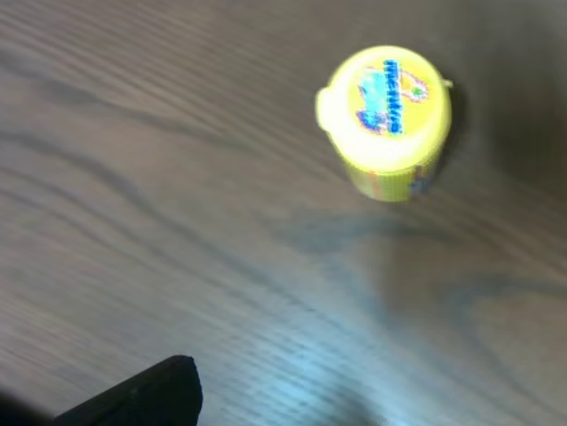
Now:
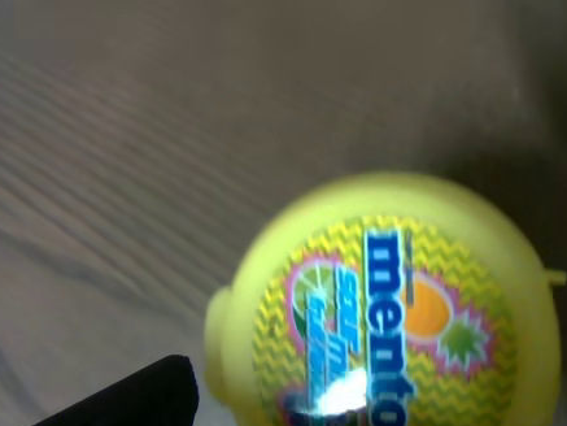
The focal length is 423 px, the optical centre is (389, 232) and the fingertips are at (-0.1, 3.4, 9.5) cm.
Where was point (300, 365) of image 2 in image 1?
[363, 101]
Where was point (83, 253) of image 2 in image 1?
[181, 115]
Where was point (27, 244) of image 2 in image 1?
[139, 113]
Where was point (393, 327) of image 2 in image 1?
[394, 88]
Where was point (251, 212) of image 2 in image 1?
[293, 85]
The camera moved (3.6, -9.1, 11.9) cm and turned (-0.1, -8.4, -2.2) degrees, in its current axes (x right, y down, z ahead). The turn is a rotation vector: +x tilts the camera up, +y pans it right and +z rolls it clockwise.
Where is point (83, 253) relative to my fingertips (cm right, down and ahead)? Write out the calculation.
Same point in image 1: (181, 115)
Lens distortion: small
Without the rotation = (181, 115) rotated by (0.1, 8.4, 2.2) degrees = (258, 115)
Parallax in x = 258 − 83 = 175 px
Pixels from centre = 258 − 389 = -131 px
Depth = (focal length × move right − pixels from centre × move ahead) / parallax = (423 × 3.6 − (-131) × 11.9) / 175 = (1522.8 − (-1558.9)) / 175 = 3081.7 / 175 = 17.6 cm
Right of the camera ≈ -12.9 cm
Down from the camera ≈ 0.9 cm
Offset = (right, down, depth) − fingertips = (-12.9, 0.9, 17.6) − (-0.1, 3.4, 9.5) = (-12.8, -2.5, 8.1) cm
Between the fingers? no
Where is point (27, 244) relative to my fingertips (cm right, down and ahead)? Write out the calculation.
Same point in image 1: (139, 113)
Lens distortion: small
Without the rotation = (139, 113) rotated by (0.1, 8.4, 2.2) degrees = (221, 113)
Parallax in x = 221 − 27 = 194 px
Pixels from centre = 221 − 389 = -168 px
Depth = (focal length × move right − pixels from centre × move ahead) / parallax = (423 × 3.6 − (-168) × 11.9) / 194 = (1522.8 − (-1999.2)) / 194 = 3522 / 194 = 18.2 cm
Right of the camera ≈ -15.8 cm
Down from the camera ≈ 0.6 cm
Offset = (right, down, depth) − fingertips = (-15.8, 0.6, 18.2) − (-0.1, 3.4, 9.5) = (-15.7, -2.8, 8.7) cm
Between the fingers? no
